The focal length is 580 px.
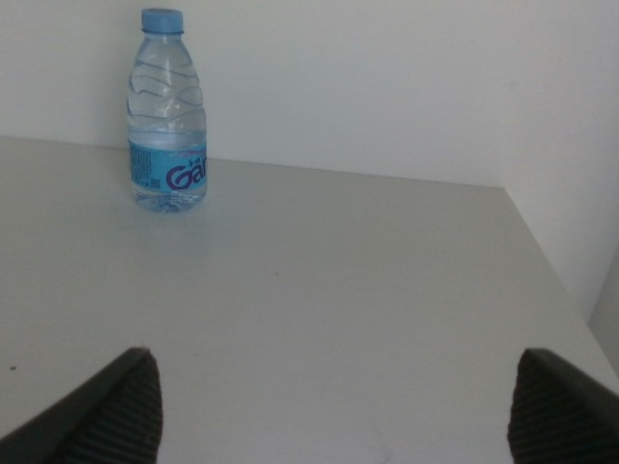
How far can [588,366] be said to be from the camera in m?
0.379

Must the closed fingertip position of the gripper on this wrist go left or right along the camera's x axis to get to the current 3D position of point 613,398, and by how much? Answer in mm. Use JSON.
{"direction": "right", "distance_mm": 43}

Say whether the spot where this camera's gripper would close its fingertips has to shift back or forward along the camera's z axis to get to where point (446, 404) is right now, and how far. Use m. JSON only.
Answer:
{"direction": "forward", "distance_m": 0.214}

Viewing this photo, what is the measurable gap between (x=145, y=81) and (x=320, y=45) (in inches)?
7.56

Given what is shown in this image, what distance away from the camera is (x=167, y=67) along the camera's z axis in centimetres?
47.3

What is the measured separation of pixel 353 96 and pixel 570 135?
23.7cm

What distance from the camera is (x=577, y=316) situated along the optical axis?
433 millimetres

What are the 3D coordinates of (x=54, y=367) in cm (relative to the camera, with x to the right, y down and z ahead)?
(-14.4, 7.7, 32.8)

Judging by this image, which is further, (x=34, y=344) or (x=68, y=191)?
(x=68, y=191)

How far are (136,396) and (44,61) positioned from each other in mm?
585

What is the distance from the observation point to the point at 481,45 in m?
0.585

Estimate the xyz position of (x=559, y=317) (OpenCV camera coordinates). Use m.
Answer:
(0.182, 0.063, 0.429)

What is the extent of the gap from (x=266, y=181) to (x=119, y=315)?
0.273 m

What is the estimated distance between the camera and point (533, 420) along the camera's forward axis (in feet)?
0.356

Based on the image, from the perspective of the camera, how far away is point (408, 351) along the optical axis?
0.374 m

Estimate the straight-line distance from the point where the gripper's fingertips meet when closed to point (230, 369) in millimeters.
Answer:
234

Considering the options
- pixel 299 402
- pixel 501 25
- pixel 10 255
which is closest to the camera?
pixel 299 402

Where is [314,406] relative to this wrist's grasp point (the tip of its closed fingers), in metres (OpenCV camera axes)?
(-0.003, 0.063, 0.201)

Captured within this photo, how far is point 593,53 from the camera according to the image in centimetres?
58.8

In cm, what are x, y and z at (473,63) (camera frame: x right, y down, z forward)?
(16.6, -17.0, 59.4)

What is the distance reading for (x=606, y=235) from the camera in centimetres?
69.1

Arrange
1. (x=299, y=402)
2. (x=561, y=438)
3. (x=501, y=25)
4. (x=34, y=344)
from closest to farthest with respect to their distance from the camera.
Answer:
(x=561, y=438) < (x=299, y=402) < (x=34, y=344) < (x=501, y=25)

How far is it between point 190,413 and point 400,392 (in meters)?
0.120

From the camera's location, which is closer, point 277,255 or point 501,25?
point 277,255

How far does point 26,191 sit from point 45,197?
0.087ft

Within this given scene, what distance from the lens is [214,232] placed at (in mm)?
497
